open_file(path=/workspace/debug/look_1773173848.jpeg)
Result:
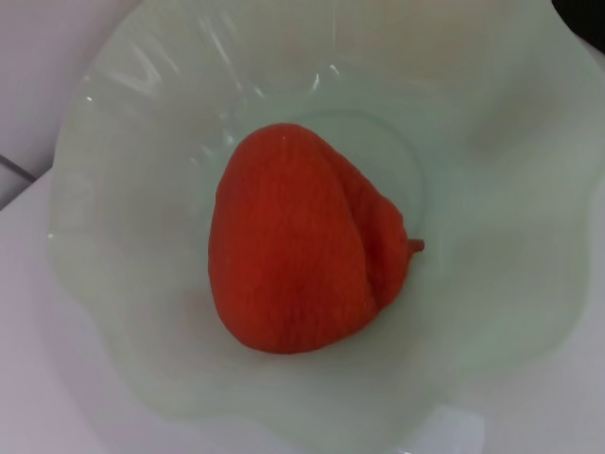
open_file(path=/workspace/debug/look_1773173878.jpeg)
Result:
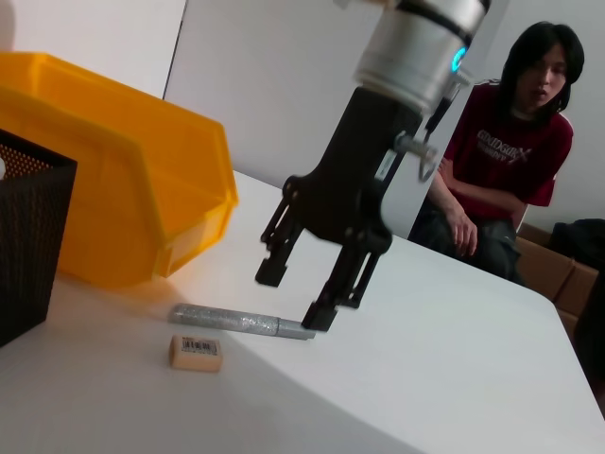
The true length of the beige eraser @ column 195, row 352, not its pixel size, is 34mm.
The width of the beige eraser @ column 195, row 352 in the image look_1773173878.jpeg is 22mm.
